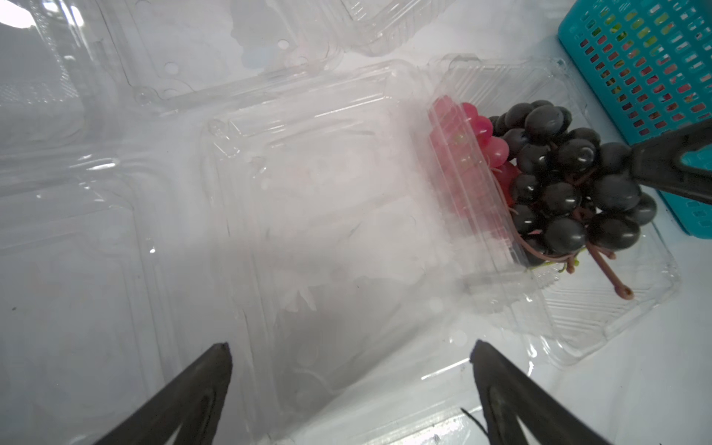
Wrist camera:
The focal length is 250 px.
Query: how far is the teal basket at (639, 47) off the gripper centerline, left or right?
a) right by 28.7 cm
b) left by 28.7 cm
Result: a)
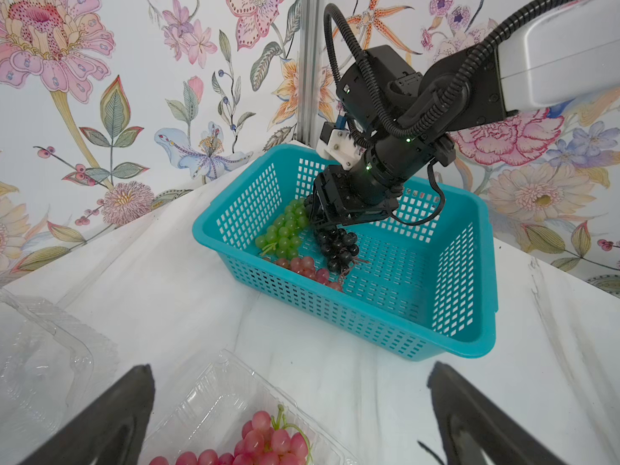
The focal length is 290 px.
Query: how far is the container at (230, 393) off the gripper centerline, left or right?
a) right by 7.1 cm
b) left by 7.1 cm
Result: b)
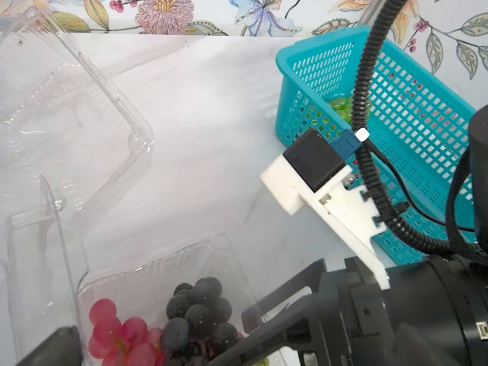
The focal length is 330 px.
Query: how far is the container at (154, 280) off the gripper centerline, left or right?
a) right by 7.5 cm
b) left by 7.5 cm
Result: b)
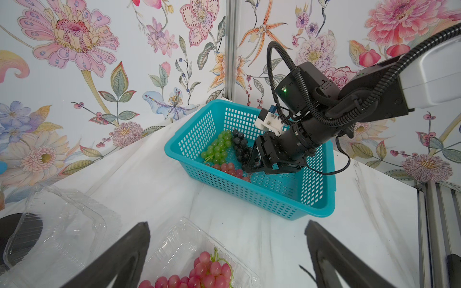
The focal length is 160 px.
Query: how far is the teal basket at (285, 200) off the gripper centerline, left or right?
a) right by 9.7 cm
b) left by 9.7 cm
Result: a)
